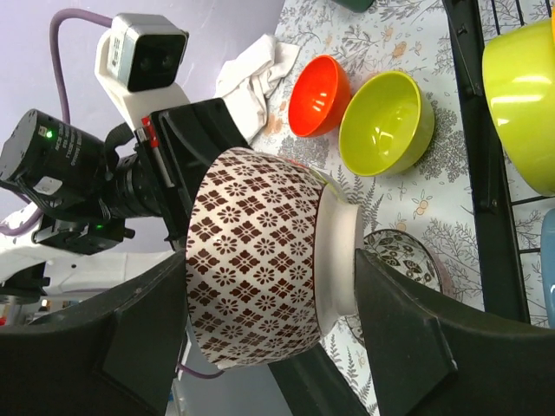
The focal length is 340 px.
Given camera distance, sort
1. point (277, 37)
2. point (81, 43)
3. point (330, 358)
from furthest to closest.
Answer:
point (277, 37) → point (81, 43) → point (330, 358)

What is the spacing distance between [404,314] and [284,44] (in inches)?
26.58

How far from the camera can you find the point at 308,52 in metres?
0.601

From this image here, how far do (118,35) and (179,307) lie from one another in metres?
0.180

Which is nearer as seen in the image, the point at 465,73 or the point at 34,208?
the point at 465,73

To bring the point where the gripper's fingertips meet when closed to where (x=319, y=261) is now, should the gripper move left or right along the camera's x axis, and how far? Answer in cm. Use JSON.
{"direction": "right", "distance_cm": 1.9}

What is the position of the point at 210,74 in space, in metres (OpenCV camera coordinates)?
(-0.151, -0.306, 0.758)

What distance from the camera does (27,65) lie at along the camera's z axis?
621mm

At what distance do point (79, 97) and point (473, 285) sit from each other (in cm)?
74.0

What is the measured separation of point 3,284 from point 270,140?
48.0cm

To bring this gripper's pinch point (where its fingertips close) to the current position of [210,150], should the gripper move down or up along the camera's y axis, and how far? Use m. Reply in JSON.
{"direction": "up", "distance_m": 0.060}

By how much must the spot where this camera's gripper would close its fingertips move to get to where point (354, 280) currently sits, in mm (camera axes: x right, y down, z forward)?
(35, 11, -1)

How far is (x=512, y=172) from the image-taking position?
0.937 feet

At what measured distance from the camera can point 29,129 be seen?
0.762ft

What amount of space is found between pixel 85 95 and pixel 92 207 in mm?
494

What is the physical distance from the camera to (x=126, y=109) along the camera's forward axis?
0.730ft

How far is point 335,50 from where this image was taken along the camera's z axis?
1.745 ft

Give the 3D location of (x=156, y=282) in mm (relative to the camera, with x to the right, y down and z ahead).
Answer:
(-37, 22, 104)

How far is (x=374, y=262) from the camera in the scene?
0.418 ft

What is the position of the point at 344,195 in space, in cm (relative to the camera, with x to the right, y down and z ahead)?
(9.1, -2.2, 46.3)

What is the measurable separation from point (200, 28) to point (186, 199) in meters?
0.620

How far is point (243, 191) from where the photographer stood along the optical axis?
0.142 meters

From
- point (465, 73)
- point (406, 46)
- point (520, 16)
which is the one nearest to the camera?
point (465, 73)

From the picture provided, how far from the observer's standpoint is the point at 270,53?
64.8cm

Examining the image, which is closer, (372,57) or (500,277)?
(500,277)

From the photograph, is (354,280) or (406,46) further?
(406,46)

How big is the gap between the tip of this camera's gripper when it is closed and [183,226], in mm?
112
